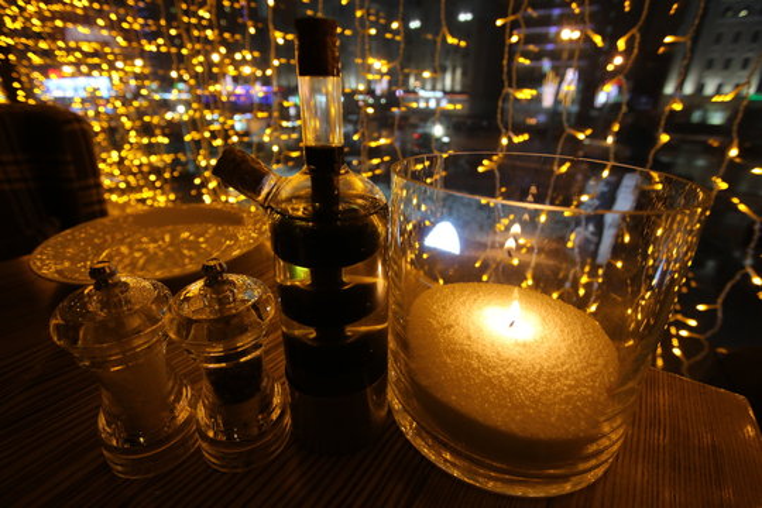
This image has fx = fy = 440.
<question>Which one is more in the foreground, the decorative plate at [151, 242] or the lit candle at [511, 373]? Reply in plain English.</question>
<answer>That's the lit candle.</answer>
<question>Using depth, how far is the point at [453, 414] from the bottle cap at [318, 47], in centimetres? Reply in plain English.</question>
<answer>Around 17.4 centimetres, point to point.</answer>
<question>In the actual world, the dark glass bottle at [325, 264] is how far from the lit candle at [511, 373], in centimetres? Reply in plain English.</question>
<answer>That's roughly 9.9 centimetres.</answer>
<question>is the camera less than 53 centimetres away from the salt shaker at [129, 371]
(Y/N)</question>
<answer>Y</answer>
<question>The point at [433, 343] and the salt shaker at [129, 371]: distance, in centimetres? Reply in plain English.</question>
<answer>It comes to 15.6 centimetres.</answer>
